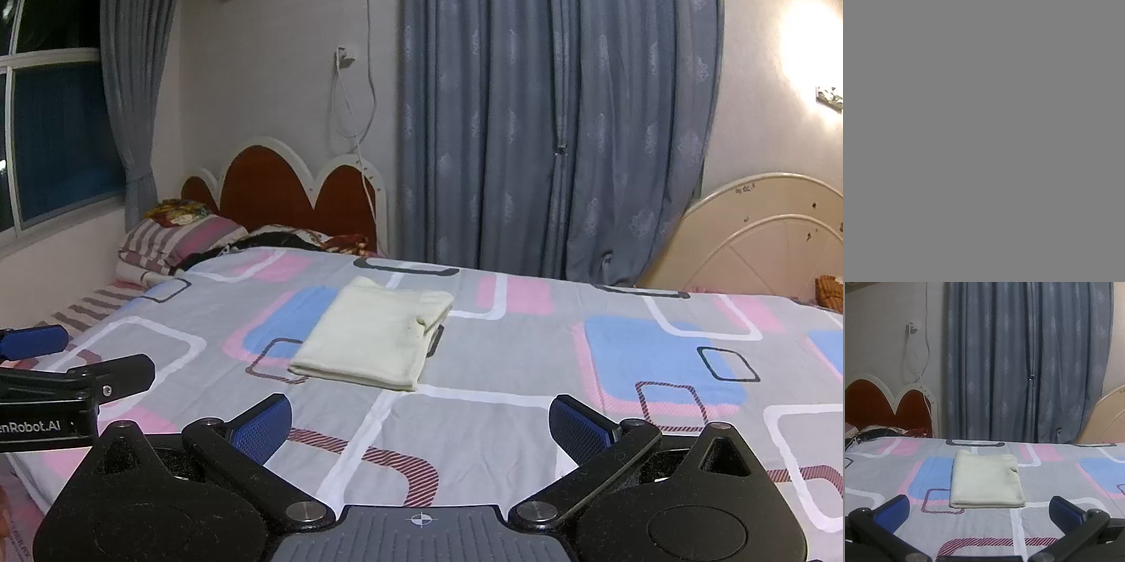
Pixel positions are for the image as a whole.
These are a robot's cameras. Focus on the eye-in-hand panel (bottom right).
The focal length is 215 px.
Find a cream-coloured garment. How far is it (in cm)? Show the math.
Location: (986, 483)
Edge pixels: (951, 479), (1019, 478)
Apparent span = sqrt((1019 - 951)^2 + (479 - 478)^2) = 68 px
Physical span ≈ 17.4 cm
Depth = focal length * physical span / apparent span = 215 * 17.4 / 68 = 55.0 cm
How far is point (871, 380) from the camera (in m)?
1.670
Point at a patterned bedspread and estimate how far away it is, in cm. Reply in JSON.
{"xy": [1087, 481], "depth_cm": 61.8}
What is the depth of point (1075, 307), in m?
1.366
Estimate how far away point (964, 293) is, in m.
1.345
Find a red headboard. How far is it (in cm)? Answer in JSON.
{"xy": [882, 406], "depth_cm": 172.2}
